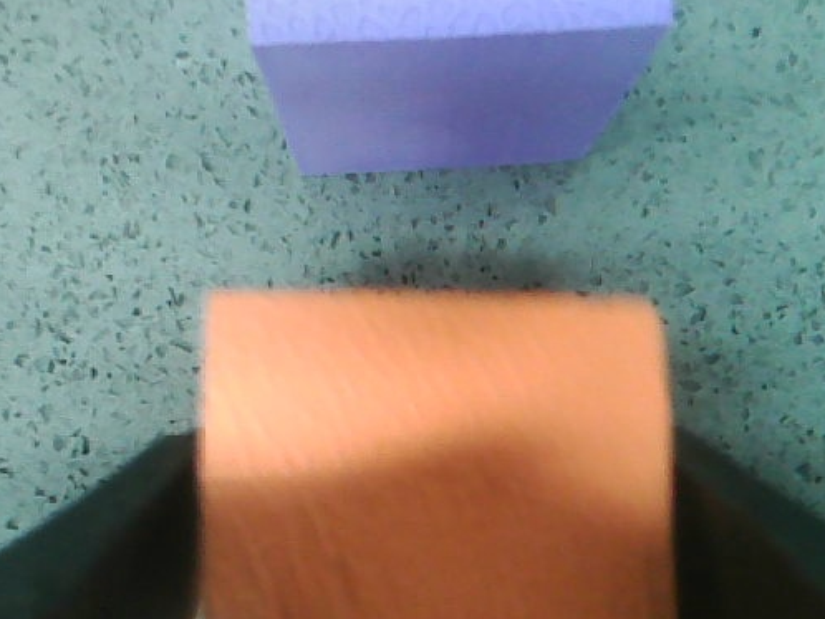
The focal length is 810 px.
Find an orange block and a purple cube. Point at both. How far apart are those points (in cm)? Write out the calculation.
Orange block: pixel (438, 467), depth ≈ 9.9 cm
Purple cube: pixel (414, 50), depth ≈ 11.8 cm
Gap across the image ≈ 5.6 cm
Depth gap = 11.8 - 9.9 = 1.9 cm
Total distance = √(gap across the image² + depth gap²) = √(5.6² + 1.9²) = 5.9 cm
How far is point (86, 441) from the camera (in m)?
0.16
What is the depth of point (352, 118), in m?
0.14
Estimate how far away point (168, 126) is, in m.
0.17
